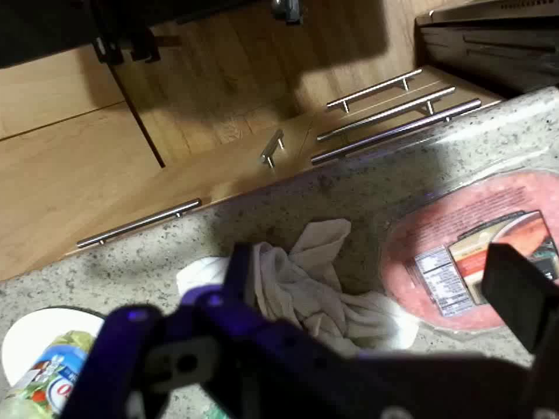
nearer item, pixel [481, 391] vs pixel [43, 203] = Pixel [481, 391].
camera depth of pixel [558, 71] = 16.3 in.
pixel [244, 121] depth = 51.5 in.
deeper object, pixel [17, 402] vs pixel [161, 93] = Pixel [161, 93].
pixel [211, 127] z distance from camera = 52.1 in.
